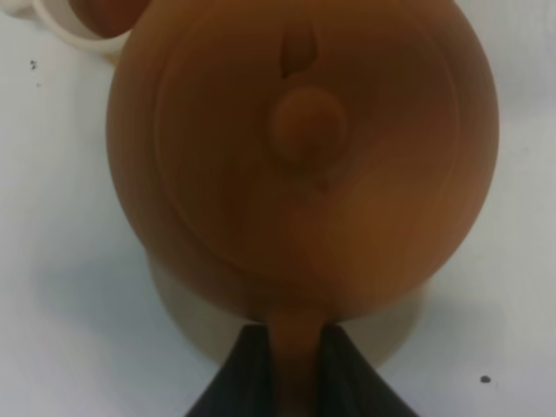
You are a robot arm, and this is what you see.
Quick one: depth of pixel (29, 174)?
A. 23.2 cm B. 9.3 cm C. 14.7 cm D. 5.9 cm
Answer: A.
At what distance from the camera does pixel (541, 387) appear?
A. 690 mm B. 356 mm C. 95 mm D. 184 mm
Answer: D.
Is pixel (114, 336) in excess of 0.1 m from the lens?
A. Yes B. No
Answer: A.
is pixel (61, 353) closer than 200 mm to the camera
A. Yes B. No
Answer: B.
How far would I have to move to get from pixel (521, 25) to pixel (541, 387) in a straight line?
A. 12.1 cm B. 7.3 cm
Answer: A.
